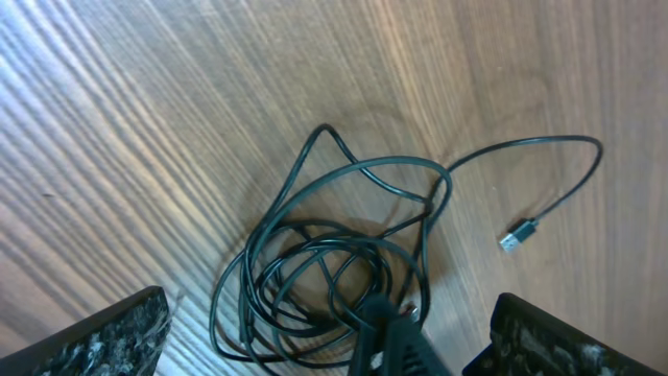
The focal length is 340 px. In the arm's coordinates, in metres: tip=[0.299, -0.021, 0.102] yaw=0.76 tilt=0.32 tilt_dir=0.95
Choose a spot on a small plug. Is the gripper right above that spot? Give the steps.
Small plug: at (523, 229)
Where the gripper would land: (271, 172)
Offset right in the picture ≈ 0.204 m
Offset up in the picture ≈ -0.071 m
Picture right, in the arm's axes = (cos(yaw), sin(yaw)) = (cos(0.76), sin(0.76)) = (0.725, 0.689)
Picture up, in the arm's axes = (-sin(yaw), cos(yaw)) = (-0.689, 0.725)
Move = offset right × picture right + offset up × picture up = 0.204 × (0.725, 0.689) + (-0.071) × (-0.689, 0.725) = (0.197, 0.089) m
Goal = tip + move = (0.299, -0.021) + (0.197, 0.089) = (0.496, 0.068) m
Length of the move = √(0.197² + 0.089²) = 0.216 m
Lined up (within 0.02 m)? 0.216 ≥ 0.02, so no
